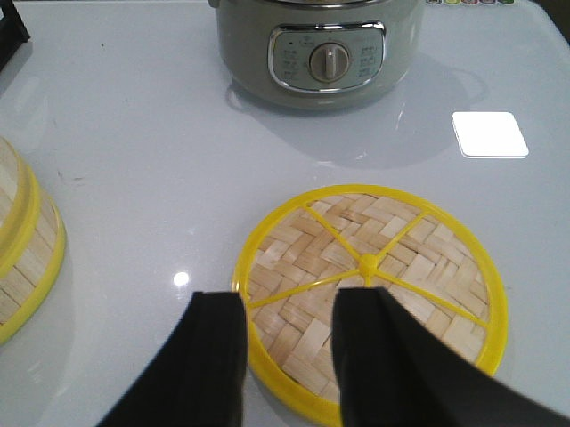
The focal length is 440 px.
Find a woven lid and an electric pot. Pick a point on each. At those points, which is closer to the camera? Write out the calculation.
Woven lid: pixel (343, 236), depth: about 37.0 cm
Electric pot: pixel (301, 53), depth: about 44.1 cm
Comparison: 37.0 < 44.1
Closer: woven lid
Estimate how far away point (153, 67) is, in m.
0.597
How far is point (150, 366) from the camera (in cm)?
8.2
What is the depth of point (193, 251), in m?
0.405
